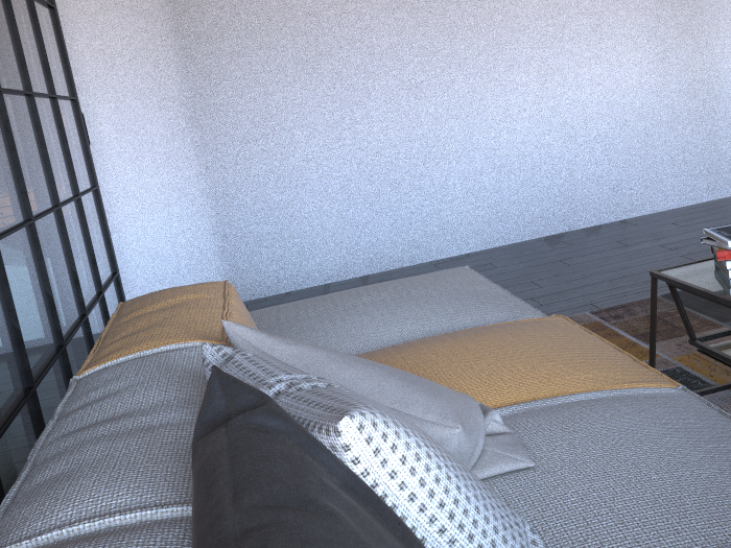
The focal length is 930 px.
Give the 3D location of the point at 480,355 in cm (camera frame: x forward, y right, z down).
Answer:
(196, 25, 17)

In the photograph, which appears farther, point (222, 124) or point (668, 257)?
point (222, 124)

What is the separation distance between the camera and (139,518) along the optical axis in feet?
3.02

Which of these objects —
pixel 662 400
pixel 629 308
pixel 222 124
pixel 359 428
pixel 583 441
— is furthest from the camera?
pixel 222 124

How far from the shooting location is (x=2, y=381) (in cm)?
214

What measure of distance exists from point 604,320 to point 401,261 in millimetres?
1952

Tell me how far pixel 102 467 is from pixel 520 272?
3648 mm

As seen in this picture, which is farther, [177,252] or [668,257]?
[177,252]

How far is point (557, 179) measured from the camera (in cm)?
530

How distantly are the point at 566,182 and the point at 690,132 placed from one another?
0.82 metres

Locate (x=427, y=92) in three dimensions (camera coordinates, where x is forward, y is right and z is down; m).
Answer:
(5.11, 0.35, -1.01)

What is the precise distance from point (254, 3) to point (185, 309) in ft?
11.1

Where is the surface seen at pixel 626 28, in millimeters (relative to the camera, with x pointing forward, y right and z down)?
(5212, 1501, -1414)

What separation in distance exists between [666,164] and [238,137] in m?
2.50

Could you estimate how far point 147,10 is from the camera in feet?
15.9

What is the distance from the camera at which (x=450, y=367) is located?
6.28 feet

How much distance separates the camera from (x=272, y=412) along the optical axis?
2.80ft

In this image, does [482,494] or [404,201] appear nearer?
[482,494]

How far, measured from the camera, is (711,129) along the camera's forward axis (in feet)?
17.7

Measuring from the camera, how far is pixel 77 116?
12.8 feet

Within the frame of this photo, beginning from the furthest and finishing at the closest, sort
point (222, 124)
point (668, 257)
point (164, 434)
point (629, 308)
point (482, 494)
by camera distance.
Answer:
point (222, 124)
point (668, 257)
point (629, 308)
point (164, 434)
point (482, 494)

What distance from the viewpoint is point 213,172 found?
5022 mm

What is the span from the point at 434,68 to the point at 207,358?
4.12m
